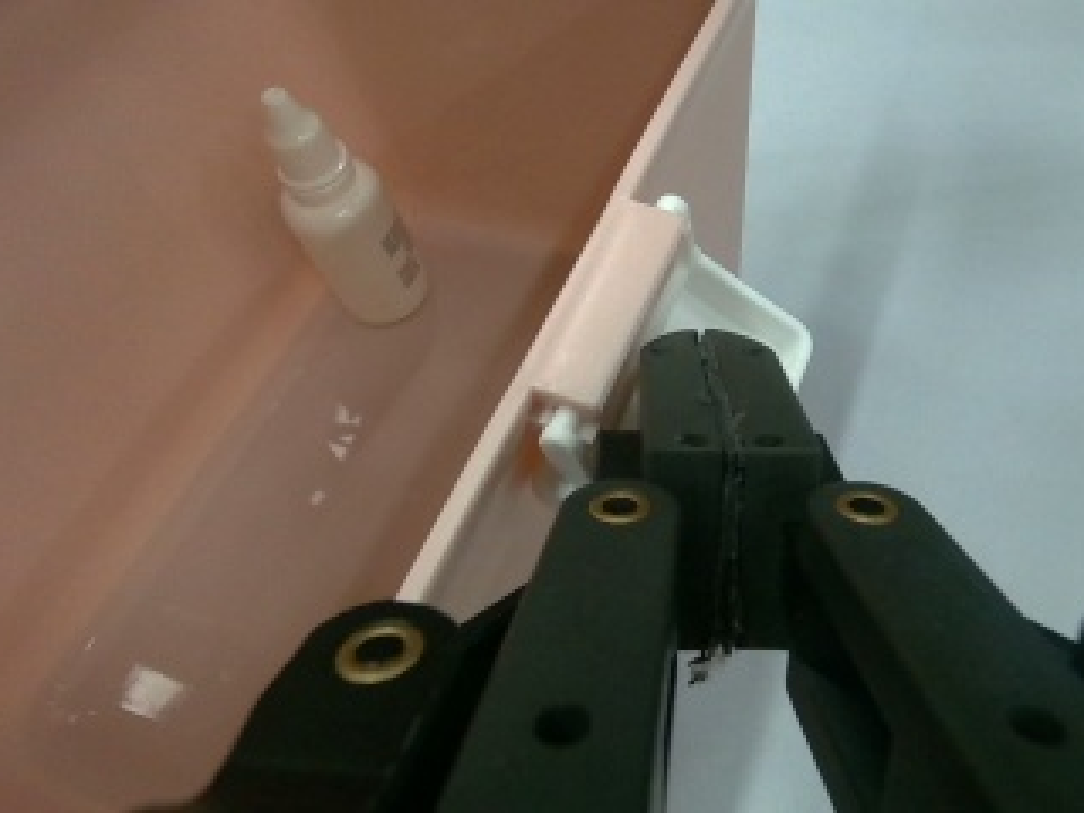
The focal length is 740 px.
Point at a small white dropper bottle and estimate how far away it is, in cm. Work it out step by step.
Position in the image: (340, 208)
Edge pixels: (274, 90), (397, 320)
Apparent size = sqrt((397 - 274)^2 + (320 - 90)^2) = 261 px
Actual size: about 8.0 cm
Distance = focal length * actual size / apparent size = 740 * 8.0 / 261 = 22.7 cm
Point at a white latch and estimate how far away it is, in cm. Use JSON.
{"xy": [733, 320], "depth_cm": 12.3}
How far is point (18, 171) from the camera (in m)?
0.170
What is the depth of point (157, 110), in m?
0.198
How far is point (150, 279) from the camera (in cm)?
20.6
